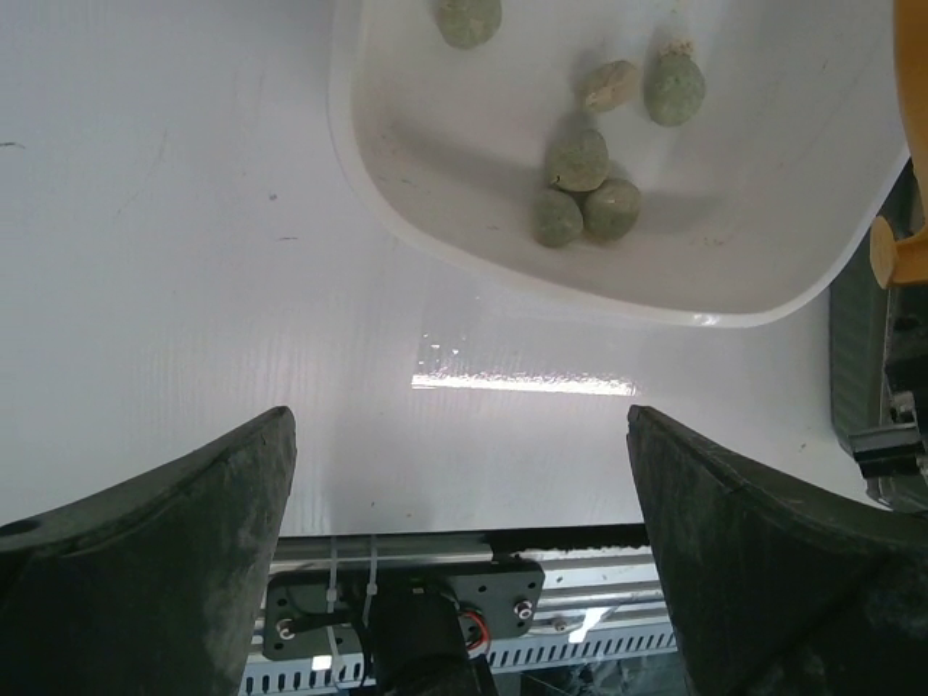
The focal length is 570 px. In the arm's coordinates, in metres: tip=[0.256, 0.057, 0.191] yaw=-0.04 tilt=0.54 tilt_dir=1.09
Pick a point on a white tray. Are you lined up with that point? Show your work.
White tray: at (764, 192)
Where the gripper would land: (382, 263)
Offset right in the picture ≈ 0.227 m
Offset up in the picture ≈ 0.032 m
Picture right, in the arm's axes = (cos(yaw), sin(yaw)) = (cos(-0.04), sin(-0.04)) = (0.999, -0.040)
Picture up, in the arm's axes = (-sin(yaw), cos(yaw)) = (0.040, 0.999)
Move = offset right · picture right + offset up · picture up = 0.227 · (0.999, -0.040) + 0.032 · (0.040, 0.999) = (0.228, 0.023) m
Target = tip + move = (0.256, 0.057) + (0.228, 0.023) = (0.484, 0.080) m
Length of the move = √(0.228² + 0.023²) = 0.229 m
Lined up (within 0.02 m)? 0.229 ≥ 0.02, so no
